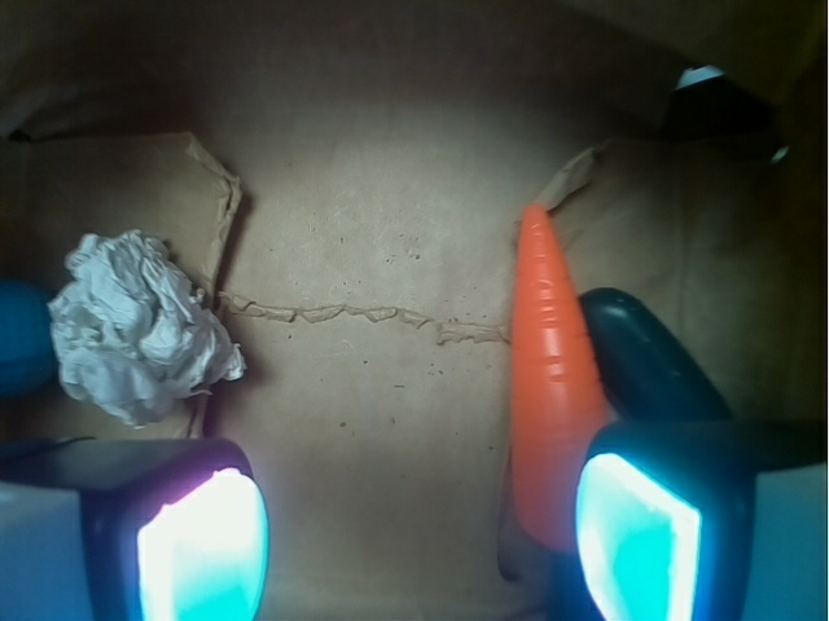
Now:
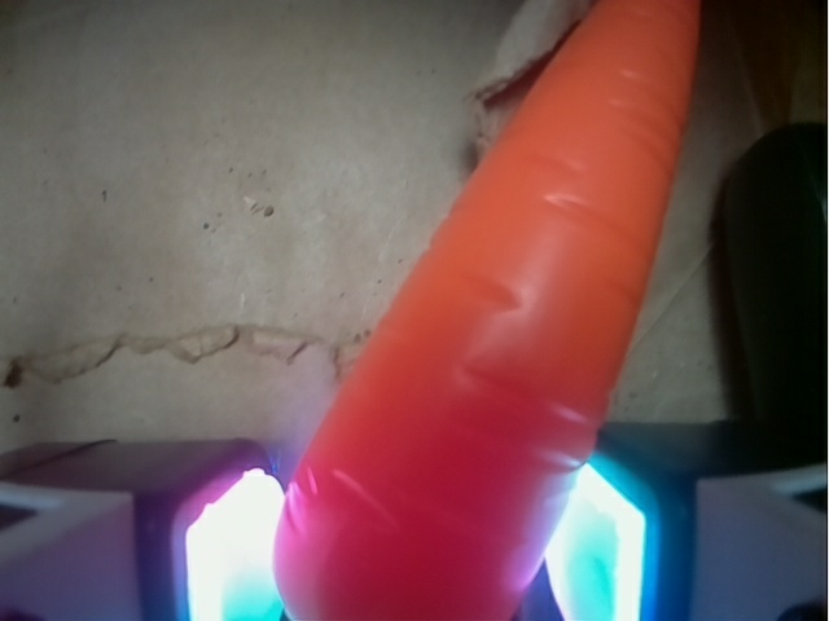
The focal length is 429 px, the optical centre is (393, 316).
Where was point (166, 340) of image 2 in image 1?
[364, 310]
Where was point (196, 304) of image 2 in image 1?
[379, 296]
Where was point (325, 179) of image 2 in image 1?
[445, 244]
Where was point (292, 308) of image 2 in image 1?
[422, 303]
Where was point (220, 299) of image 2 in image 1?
[390, 295]
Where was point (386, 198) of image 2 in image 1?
[473, 257]
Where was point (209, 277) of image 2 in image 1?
[386, 284]
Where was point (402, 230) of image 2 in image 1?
[478, 273]
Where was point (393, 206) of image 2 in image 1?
[475, 261]
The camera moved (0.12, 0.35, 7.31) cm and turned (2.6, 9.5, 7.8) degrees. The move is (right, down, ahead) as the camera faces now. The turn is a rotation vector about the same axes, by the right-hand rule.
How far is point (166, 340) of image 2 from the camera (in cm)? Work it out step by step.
Same point in image 1: (364, 310)
Lens distortion: small
Corrected for the turn = (364, 310) rotated by (-2.6, -9.5, -7.8) degrees = (292, 339)
Shift in x = 292 - 166 = 126 px
Pixels from centre = 292 - 393 = -101 px
Depth = (focal length * move right - pixels from centre * move ahead) / shift = (429 * 0.12 - (-101) * 7.31) / 126 = (51.48 - (-738.31)) / 126 = 789.79 / 126 = 6.3 cm
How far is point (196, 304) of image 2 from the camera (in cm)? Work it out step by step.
Same point in image 1: (379, 296)
Lens distortion: small
Corrected for the turn = (379, 296) rotated by (-2.6, -9.5, -7.8) degrees = (306, 322)
Shift in x = 306 - 196 = 110 px
Pixels from centre = 306 - 393 = -87 px
Depth = (focal length * move right - pixels from centre * move ahead) / shift = (429 * 0.12 - (-87) * 7.31) / 110 = (51.48 - (-635.97)) / 110 = 687.45 / 110 = 6.2 cm
